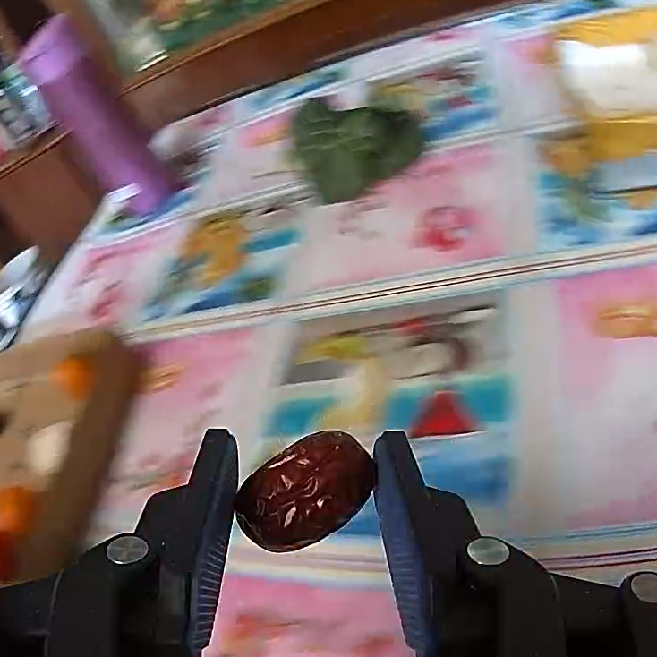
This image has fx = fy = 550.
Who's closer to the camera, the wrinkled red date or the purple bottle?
The wrinkled red date.

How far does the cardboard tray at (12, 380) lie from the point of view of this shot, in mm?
408 mm.

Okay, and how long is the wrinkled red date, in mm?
32 mm.

